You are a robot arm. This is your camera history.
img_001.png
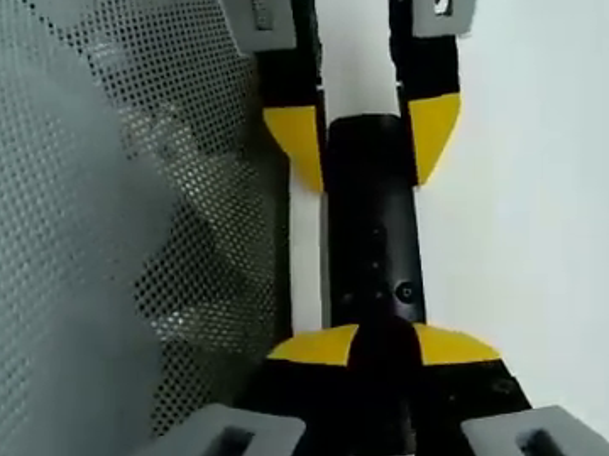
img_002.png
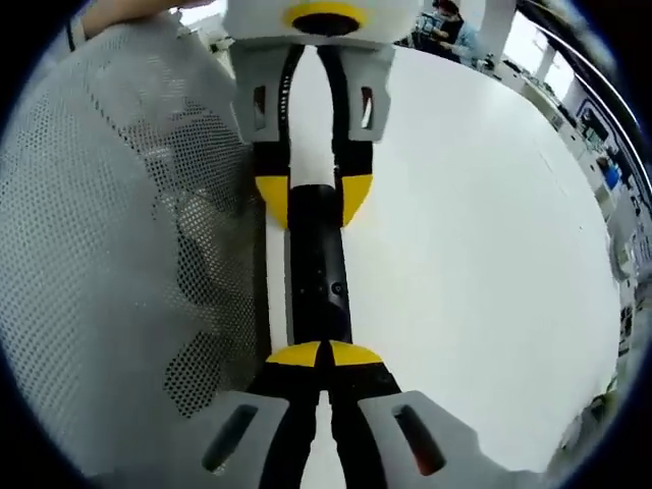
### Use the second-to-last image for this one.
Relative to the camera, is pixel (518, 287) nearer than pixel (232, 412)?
no

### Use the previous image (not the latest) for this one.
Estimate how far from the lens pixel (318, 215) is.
About 17.5 centimetres from the camera.

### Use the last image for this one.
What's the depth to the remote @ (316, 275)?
Maybe 15.0 centimetres.

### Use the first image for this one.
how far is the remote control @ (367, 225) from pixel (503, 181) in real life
Somewhere around 7.3 centimetres.

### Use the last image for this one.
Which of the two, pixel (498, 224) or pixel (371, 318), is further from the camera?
Pixel (498, 224), it's more distant.

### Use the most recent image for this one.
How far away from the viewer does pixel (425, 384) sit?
The depth is 13.1 centimetres.

